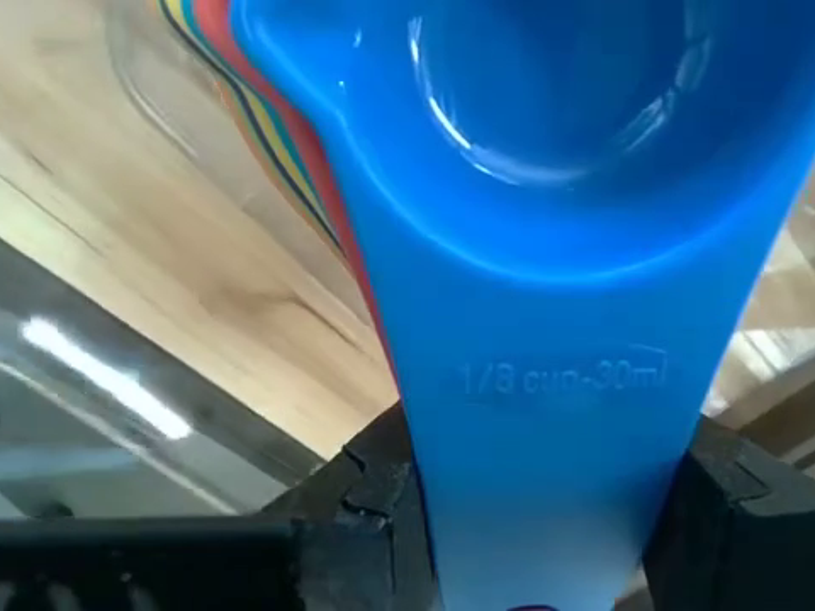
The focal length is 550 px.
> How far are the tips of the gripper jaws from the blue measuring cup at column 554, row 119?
Looks like 60 millimetres.
